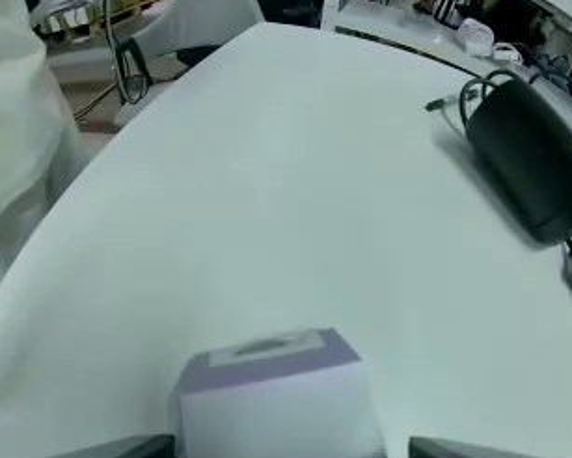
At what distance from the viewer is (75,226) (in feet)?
0.503

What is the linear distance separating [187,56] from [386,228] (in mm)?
1454

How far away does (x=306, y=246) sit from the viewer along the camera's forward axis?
0.153 metres

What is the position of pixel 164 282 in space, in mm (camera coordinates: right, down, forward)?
(-62, 25, 134)

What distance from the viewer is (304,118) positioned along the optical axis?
234 mm

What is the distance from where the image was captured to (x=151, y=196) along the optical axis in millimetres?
170

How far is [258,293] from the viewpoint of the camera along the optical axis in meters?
0.134

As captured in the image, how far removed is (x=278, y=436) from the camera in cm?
6.4

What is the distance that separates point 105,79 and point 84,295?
2.202 meters

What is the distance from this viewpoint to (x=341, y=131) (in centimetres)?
22.7

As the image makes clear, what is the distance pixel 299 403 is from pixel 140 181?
0.170 meters

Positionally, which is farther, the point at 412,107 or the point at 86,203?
the point at 412,107

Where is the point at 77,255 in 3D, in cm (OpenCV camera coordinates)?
(-12.1, 1.0, 14.0)

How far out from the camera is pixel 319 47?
1.166ft

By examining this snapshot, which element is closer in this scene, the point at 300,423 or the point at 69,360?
the point at 300,423

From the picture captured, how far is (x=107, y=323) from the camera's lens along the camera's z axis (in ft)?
0.388

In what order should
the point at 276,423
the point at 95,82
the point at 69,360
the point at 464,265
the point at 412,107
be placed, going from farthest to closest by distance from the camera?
the point at 95,82 > the point at 412,107 > the point at 464,265 > the point at 69,360 > the point at 276,423

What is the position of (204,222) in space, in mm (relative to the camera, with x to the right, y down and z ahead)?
(-47, -5, 159)

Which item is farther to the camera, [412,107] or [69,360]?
[412,107]

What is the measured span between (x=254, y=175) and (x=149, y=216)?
0.231 ft

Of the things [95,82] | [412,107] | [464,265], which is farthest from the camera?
[95,82]

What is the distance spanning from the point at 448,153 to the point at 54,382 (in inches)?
12.44

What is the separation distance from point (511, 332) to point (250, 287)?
0.504 feet
